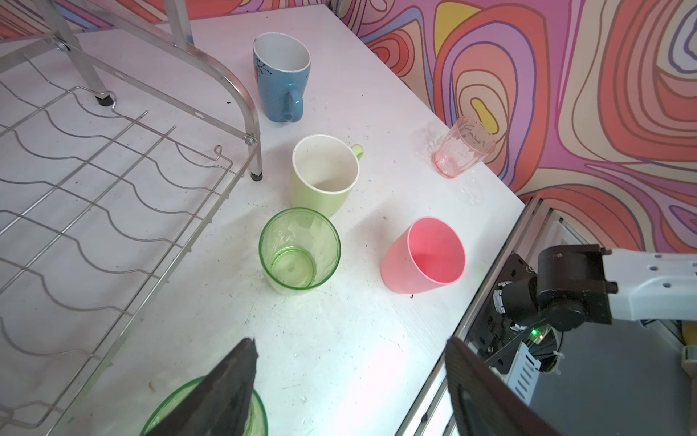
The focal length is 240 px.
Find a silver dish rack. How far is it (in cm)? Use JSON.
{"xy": [105, 184], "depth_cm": 30.0}
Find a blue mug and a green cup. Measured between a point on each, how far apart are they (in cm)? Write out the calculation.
Blue mug: at (281, 55), depth: about 38.9 cm
Green cup: at (298, 241), depth: about 32.7 cm
Offset across the image: about 27.4 cm
Depth offset = 38.9 - 32.7 = 6.2 cm
Distance = sqrt(offset across the image^2 + depth offset^2) = sqrt(27.4^2 + 6.2^2) = 28.1 cm
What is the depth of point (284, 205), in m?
0.364
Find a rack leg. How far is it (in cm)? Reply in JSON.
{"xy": [61, 32], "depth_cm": 26.7}
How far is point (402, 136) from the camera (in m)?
0.519
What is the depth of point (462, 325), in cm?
37.3
